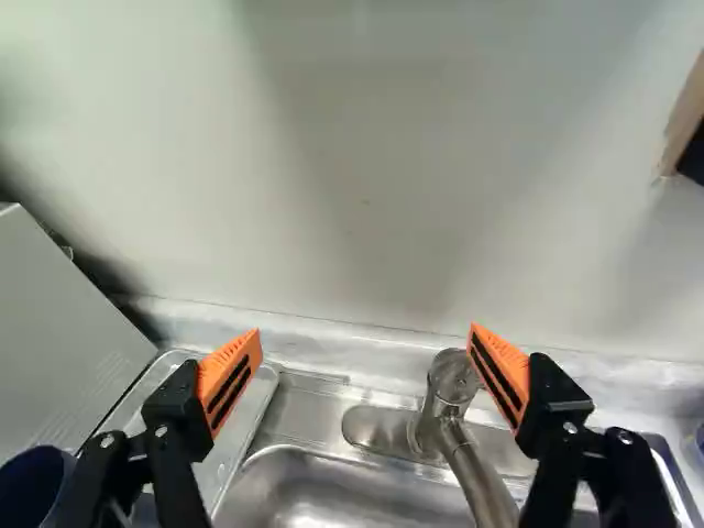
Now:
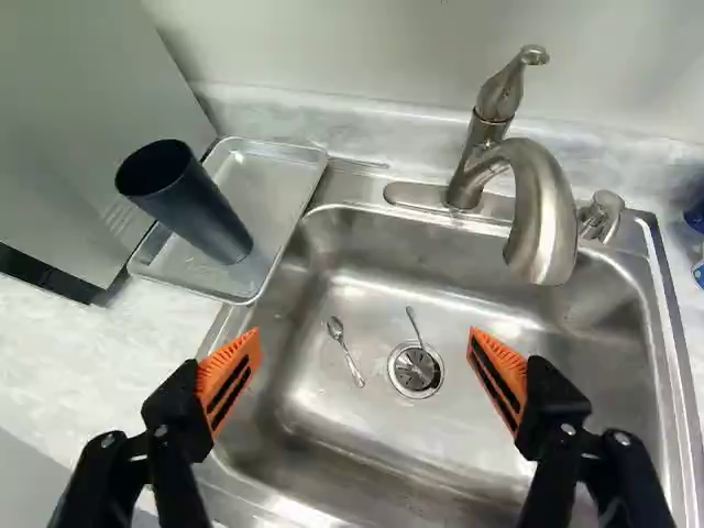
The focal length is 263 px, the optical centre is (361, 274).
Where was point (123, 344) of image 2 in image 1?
out of view
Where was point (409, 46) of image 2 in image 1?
[356, 287]
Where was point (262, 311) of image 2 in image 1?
out of view
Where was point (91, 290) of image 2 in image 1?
out of view
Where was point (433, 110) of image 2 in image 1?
[391, 333]
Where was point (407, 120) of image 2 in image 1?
[363, 343]
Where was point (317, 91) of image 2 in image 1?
[268, 311]
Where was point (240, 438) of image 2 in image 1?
out of view
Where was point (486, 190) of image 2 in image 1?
[464, 417]
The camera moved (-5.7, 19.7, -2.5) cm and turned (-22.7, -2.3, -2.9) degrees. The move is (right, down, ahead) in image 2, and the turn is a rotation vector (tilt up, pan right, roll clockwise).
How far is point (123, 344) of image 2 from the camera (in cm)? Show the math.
Same point in image 1: out of view, so can't triangulate
Estimated depth ≈ 37.6 cm
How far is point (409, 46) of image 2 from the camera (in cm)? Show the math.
Same point in image 1: (356, 287)
Lens distortion: small
Corrected for the turn = (356, 287) rotated by (22.7, 2.3, 2.9) degrees = (369, 179)
Disparity in y = 179 - 46 = 133 px
Pixels from centre = 179 - 274 = -95 px
Depth = (focal length · move down - pixels from centre · move ahead) / disparity = (263 · 19.7 - (-95) · (-2.5)) / 133 = (5181.1 - 237.5) / 133 = 4943.6 / 133 = 37.2 cm
